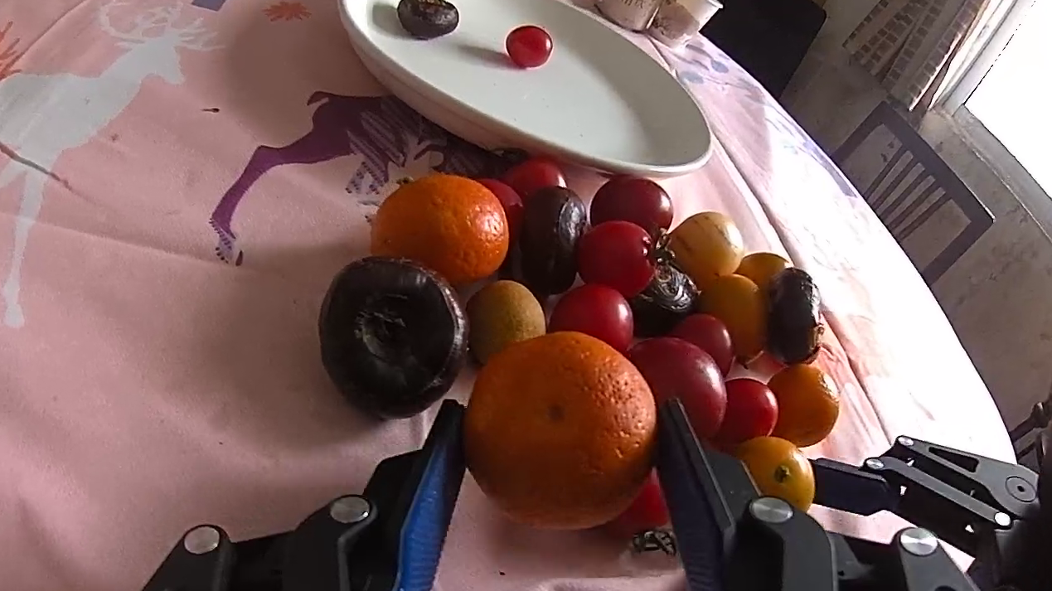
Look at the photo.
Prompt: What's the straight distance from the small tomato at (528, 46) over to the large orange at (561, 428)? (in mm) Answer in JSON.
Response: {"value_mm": 284}

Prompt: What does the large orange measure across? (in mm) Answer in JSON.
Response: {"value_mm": 42}

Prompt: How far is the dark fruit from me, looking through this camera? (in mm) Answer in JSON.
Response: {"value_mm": 279}

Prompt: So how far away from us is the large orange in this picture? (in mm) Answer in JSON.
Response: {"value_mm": 102}

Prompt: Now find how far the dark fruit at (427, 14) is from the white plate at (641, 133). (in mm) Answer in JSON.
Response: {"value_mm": 165}

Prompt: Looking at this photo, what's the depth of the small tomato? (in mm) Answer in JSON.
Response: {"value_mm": 312}

